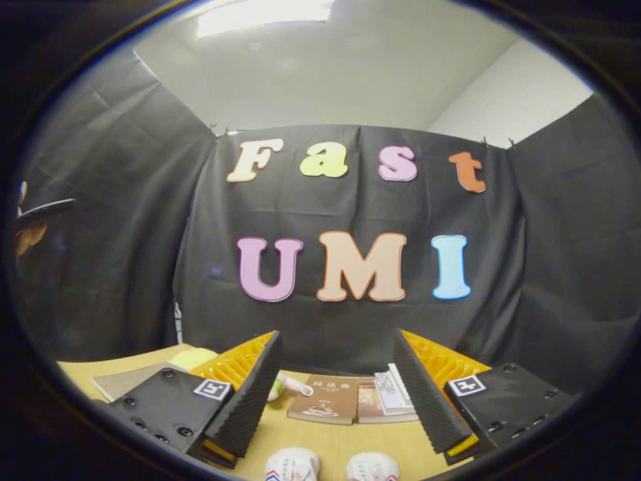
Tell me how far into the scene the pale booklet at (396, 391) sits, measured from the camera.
42.5 centimetres.
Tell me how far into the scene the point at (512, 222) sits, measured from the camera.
80.9 centimetres.
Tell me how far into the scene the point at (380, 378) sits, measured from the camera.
52.5 centimetres.
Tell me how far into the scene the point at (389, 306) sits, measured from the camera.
82.6 centimetres.
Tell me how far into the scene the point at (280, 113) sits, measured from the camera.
219.9 centimetres.
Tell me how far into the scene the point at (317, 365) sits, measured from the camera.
79.3 centimetres.
